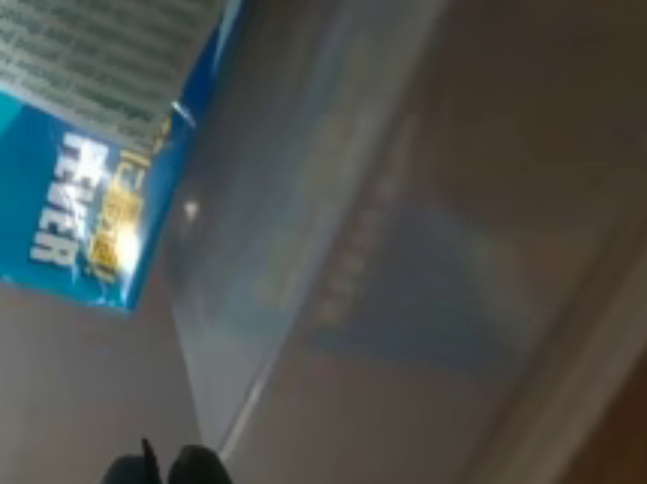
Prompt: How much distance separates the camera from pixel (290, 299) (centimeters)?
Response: About 18.7 centimeters from the camera.

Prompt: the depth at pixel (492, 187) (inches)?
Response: Around 7.3 inches.

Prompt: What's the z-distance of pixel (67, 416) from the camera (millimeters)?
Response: Maybe 191 millimeters.

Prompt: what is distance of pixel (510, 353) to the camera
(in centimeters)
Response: The depth is 20.6 centimeters.

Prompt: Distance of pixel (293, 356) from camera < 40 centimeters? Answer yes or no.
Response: yes

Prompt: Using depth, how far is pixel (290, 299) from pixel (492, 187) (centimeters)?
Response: They're about 4.2 centimeters apart.

